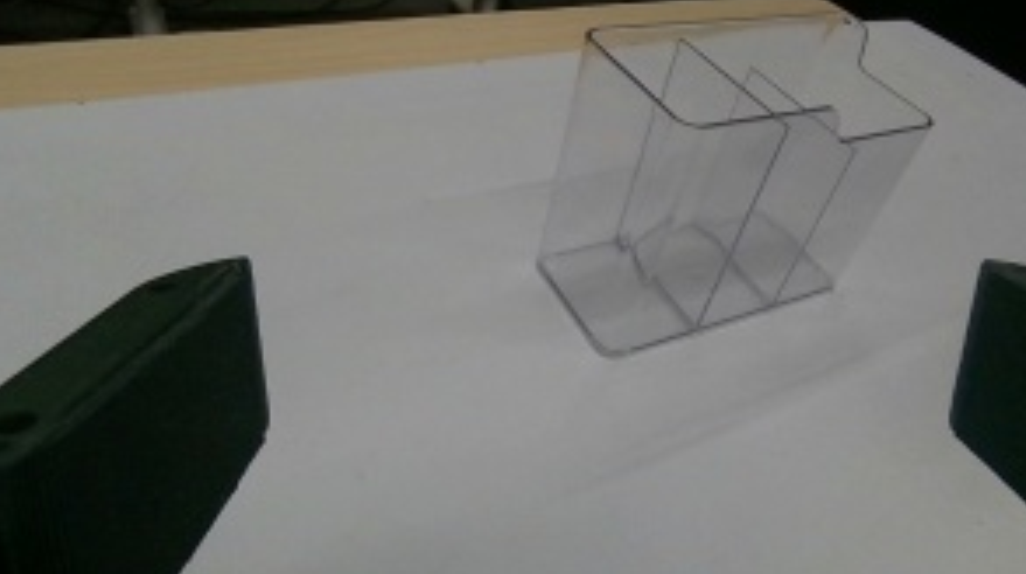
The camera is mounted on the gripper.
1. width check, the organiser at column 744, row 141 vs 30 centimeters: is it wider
Nope
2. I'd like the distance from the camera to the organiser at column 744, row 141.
22.9 centimeters
